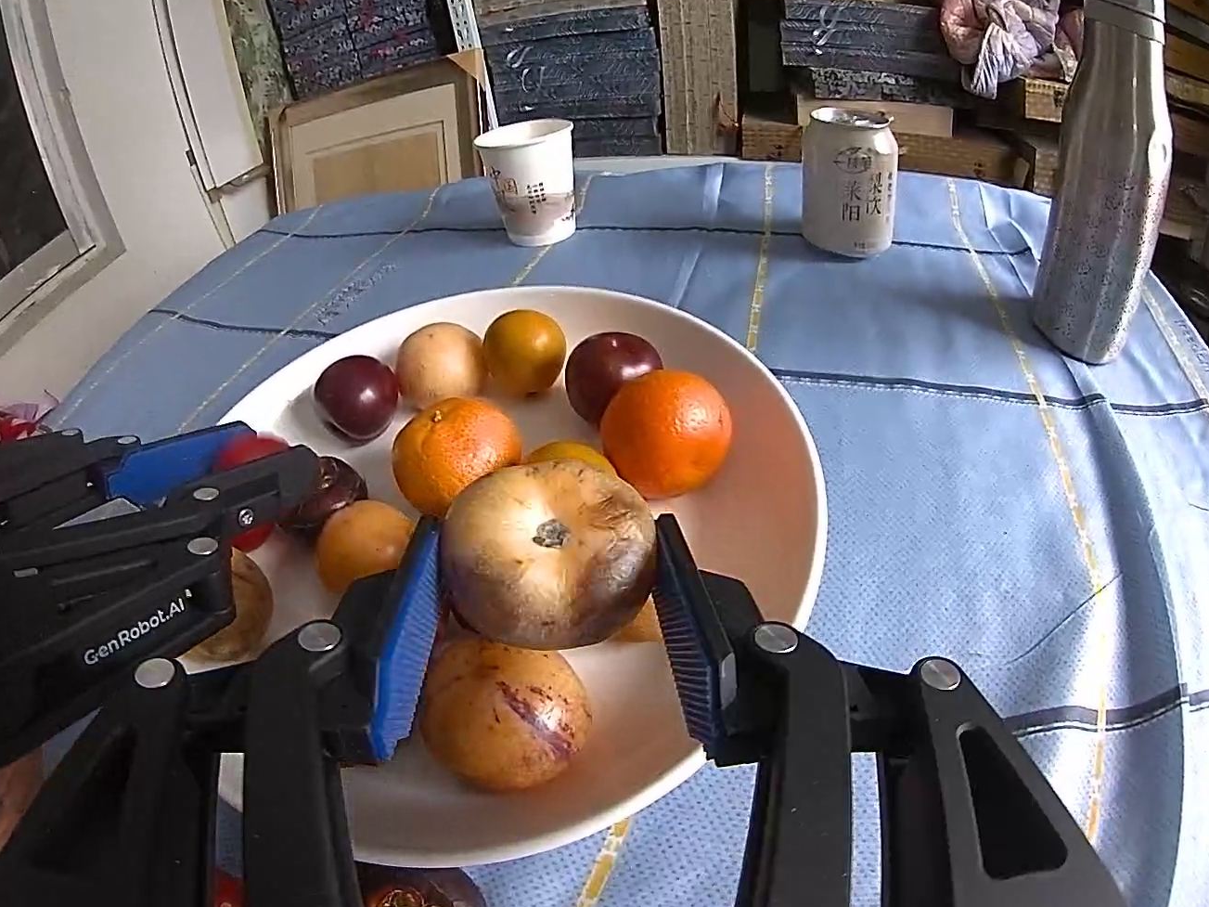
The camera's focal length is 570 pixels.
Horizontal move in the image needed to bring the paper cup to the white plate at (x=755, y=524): right.
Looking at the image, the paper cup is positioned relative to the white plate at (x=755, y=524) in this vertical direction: up.
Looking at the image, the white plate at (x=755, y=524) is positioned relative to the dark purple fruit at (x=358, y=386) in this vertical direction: down.
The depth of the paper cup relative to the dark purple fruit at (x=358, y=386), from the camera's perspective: farther.
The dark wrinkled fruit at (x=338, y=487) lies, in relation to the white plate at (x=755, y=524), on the left side of it in the image.
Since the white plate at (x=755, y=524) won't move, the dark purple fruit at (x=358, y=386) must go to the right in the image to meet it.
